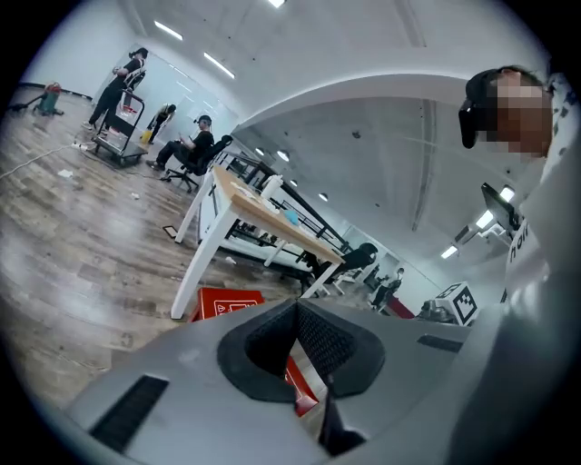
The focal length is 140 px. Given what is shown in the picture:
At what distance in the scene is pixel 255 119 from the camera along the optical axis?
299.6 cm

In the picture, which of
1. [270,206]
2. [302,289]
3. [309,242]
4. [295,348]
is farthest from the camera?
[302,289]

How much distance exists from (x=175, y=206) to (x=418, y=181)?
477.9 cm

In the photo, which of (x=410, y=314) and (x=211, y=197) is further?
(x=410, y=314)

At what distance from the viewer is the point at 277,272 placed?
188.0cm

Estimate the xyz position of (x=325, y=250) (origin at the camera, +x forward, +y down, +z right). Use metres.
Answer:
(0.936, 0.123, 0.224)

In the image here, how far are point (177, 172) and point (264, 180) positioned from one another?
186.5cm

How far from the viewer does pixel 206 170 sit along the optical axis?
6.656 feet

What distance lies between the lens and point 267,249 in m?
2.110

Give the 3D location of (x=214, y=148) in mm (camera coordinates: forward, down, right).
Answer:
(1835, -1354, -1263)

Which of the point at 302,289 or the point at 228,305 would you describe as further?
the point at 302,289

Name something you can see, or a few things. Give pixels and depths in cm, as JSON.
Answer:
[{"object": "box", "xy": [223, 302], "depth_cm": 31.4}]

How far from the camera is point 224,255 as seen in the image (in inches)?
53.98

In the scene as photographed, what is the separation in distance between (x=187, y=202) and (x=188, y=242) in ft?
3.112

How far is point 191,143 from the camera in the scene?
1597 millimetres

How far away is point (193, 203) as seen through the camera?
0.936 metres

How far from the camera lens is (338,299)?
8.426ft

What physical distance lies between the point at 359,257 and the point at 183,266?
1.621 m
